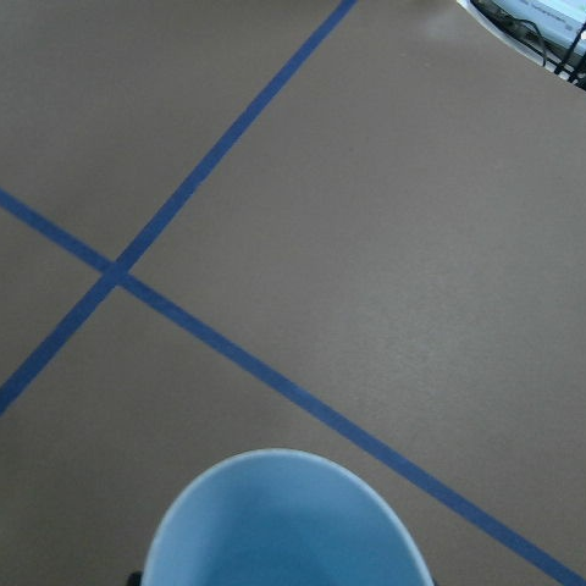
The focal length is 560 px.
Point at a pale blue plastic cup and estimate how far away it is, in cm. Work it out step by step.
Location: (274, 518)
Edges: (164, 517), (397, 517)
Apparent span = 397 - 164 = 233 px
True span ≈ 6.6 cm
Distance = focal length * true span / apparent span = 560 * 6.6 / 233 = 15.9 cm
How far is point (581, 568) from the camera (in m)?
0.307
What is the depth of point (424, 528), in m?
0.302
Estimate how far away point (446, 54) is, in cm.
48.9
